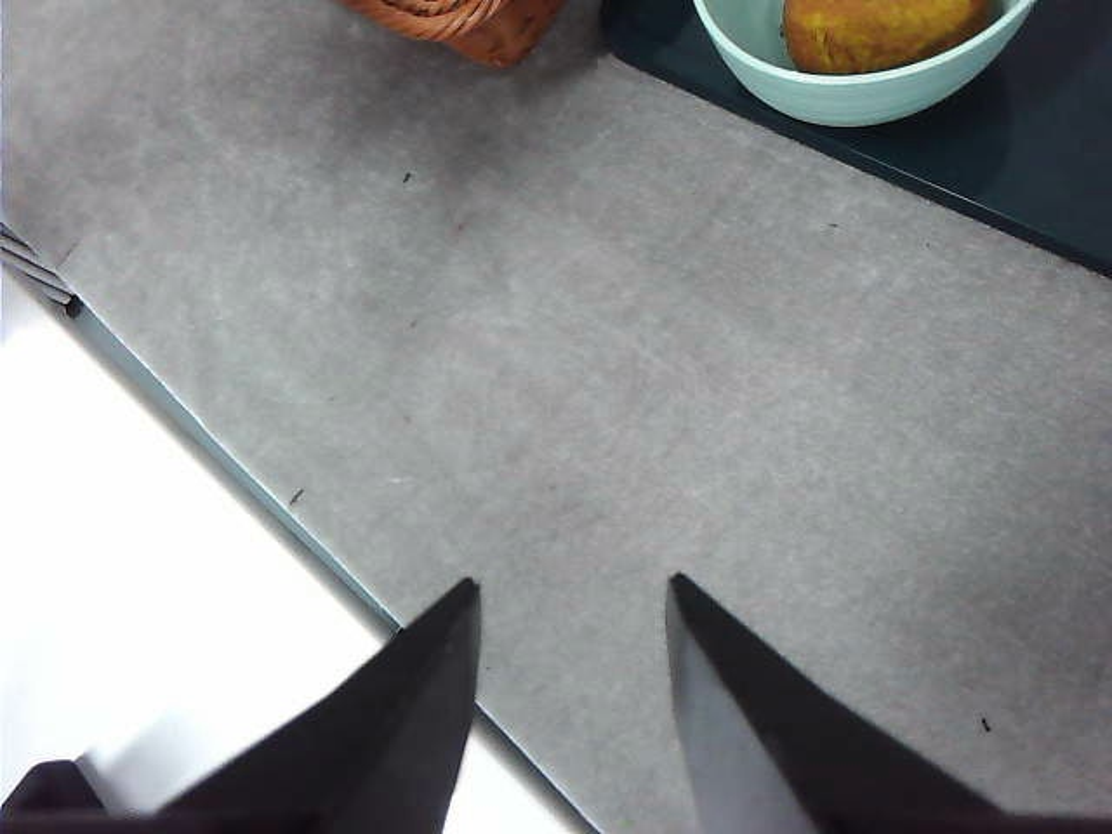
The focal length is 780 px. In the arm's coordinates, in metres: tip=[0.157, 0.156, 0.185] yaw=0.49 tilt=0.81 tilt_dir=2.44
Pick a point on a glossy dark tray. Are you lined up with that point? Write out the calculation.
Glossy dark tray: pixel (1013, 152)
Where the gripper would land, going straight down: (739, 664)
Offset right in the picture ≈ 0.112 m
Offset up in the picture ≈ 0.175 m
Picture right, in the arm's axes = (cos(yaw), sin(yaw)) = (cos(0.49), sin(0.49)) = (0.882, 0.471)
Picture up, in the arm's axes = (-sin(yaw), cos(yaw)) = (-0.471, 0.882)
Move = offset right × picture right + offset up × picture up = 0.112 × (0.882, 0.471) + 0.175 × (-0.471, 0.882) = (0.016, 0.207) m
Goal = tip + move = (0.157, 0.156) + (0.016, 0.207) = (0.173, 0.363) m
Distance to move = √(0.016² + 0.207²) = 0.208 m
Lined up (within 0.02 m)? 0.208 ≥ 0.02, so no
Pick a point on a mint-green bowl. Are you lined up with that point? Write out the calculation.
Mint-green bowl: pixel (742, 26)
Where the gripper would land, going straight down: (739, 664)
Offset right in the picture ≈ 0.024 m
Offset up in the picture ≈ 0.226 m
Picture right, in the arm's axes = (cos(yaw), sin(yaw)) = (cos(0.49), sin(0.49)) = (0.882, 0.471)
Picture up, in the arm's axes = (-sin(yaw), cos(yaw)) = (-0.471, 0.882)
Move = offset right × picture right + offset up × picture up = 0.024 × (0.882, 0.471) + 0.226 × (-0.471, 0.882) = (-0.085, 0.211) m
Goal = tip + move = (0.157, 0.156) + (-0.085, 0.211) = (0.072, 0.367) m
Distance to move = √((-0.085)² + 0.211²) = 0.227 m
Lined up (within 0.02 m)? 0.227 ≥ 0.02, so no
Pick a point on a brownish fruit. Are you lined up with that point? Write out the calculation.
Brownish fruit: pixel (836, 35)
Where the gripper would land, going straight down: (739, 664)
Offset right in the picture ≈ 0.056 m
Offset up in the picture ≈ 0.206 m
Picture right, in the arm's axes = (cos(yaw), sin(yaw)) = (cos(0.49), sin(0.49)) = (0.882, 0.471)
Picture up, in the arm's axes = (-sin(yaw), cos(yaw)) = (-0.471, 0.882)
Move = offset right × picture right + offset up × picture up = 0.056 × (0.882, 0.471) + 0.206 × (-0.471, 0.882) = (-0.048, 0.208) m
Goal = tip + move = (0.157, 0.156) + (-0.048, 0.208) = (0.109, 0.364) m
Distance to move = √((-0.048)² + 0.208²) = 0.213 m
Lined up (within 0.02 m)? 0.213 ≥ 0.02, so no
